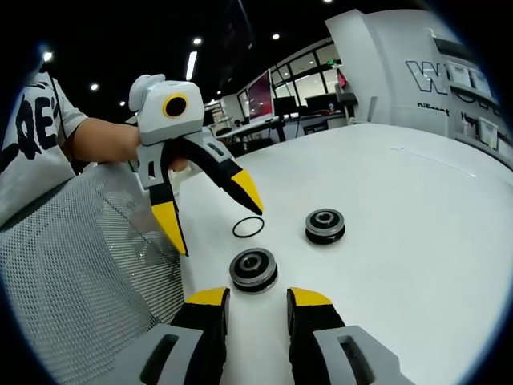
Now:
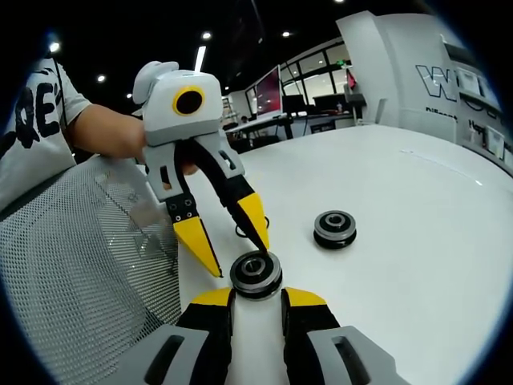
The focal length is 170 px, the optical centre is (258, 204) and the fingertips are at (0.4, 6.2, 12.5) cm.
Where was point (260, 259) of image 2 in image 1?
[257, 256]
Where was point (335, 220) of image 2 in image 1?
[324, 217]
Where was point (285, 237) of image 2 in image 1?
[280, 235]
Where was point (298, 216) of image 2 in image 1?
[291, 215]
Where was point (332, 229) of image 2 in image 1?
[322, 226]
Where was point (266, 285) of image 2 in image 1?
[263, 279]
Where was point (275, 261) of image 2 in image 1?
[270, 256]
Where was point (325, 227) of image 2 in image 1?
[316, 224]
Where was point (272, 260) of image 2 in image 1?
[267, 256]
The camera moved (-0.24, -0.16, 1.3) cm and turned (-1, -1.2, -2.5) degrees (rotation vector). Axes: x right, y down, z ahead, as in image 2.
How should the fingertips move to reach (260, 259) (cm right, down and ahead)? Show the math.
Same point in image 1: (257, 256)
Lens distortion: small
With the camera's turn undone = (257, 256) rotated by (1, 1.2, 2.5) degrees = (258, 253)
Disparity in y = 253 - 259 = -6 px, too small to triangulate
Depth ≈ 13.3 cm
Right of the camera ≈ 0.2 cm
Down from the camera ≈ 4.5 cm
From the fingertips = (right, down, depth) - fingertips = (0.2, 4.5, 13.3) - (0.4, 6.2, 12.5) = (-0.2, -1.7, 0.8) cm
Between the fingers? maybe
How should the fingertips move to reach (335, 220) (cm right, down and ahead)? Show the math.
Same point in image 1: (324, 217)
Lens distortion: small
With the camera's turn undone = (324, 217) rotated by (1, 1.2, 2.5) degrees = (327, 217)
Disparity in x = 327 - 335 = -8 px, too small to triangulate
Depth ≈ 15.5 cm
Right of the camera ≈ 7.6 cm
Down from the camera ≈ 1.6 cm
From the fingertips = (right, down, depth) - fingertips = (7.6, 1.6, 15.5) - (0.4, 6.2, 12.5) = (7.2, -4.6, 3.0) cm
Between the fingers? no
